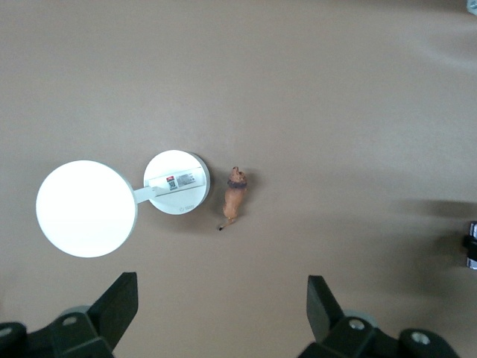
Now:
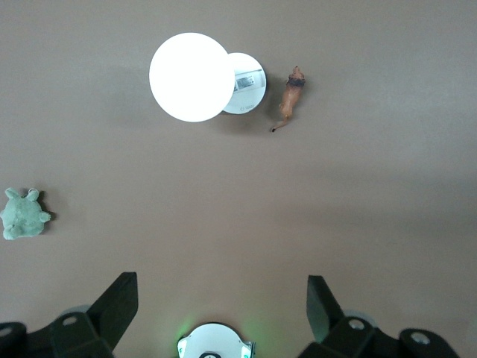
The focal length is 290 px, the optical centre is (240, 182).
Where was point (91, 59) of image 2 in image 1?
[27, 155]
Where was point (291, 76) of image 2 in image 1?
[229, 177]
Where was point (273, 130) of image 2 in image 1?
[221, 228]
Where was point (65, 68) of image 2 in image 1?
[1, 165]
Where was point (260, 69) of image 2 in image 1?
[199, 167]
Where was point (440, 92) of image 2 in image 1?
[406, 184]
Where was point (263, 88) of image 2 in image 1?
[204, 186]
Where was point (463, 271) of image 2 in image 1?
out of view
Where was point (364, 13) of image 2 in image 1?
[312, 103]
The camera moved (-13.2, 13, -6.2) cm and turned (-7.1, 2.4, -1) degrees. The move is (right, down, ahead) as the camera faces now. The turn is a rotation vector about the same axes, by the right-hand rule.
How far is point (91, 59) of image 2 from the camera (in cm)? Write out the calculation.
Same point in image 1: (27, 155)
Lens distortion: small
Without the rotation = (27, 155) rotated by (7.1, -2.4, 1) degrees = (4, 113)
Shift in x = 4 - 91 = -87 px
Pixels from centre = 4 - 240 = -236 px
Depth = (focal length * move right - pixels from centre * move ahead) / shift = (290 * (-13.2) - (-236) * (-6.2)) / (-87) = (-3828 - 1463.2) / (-87) = -5291.2 / (-87) = 60.8 cm
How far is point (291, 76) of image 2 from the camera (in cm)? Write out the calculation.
Same point in image 1: (229, 177)
Lens distortion: small
Without the rotation = (229, 177) rotated by (7.1, -2.4, 1) degrees = (217, 140)
Shift in x = 217 - 291 = -74 px
Pixels from centre = 217 - 240 = -23 px
Depth = (focal length * move right - pixels from centre * move ahead) / shift = (290 * (-13.2) - (-23) * (-6.2)) / (-74) = (-3828 - 142.6) / (-74) = -3970.6 / (-74) = 53.7 cm
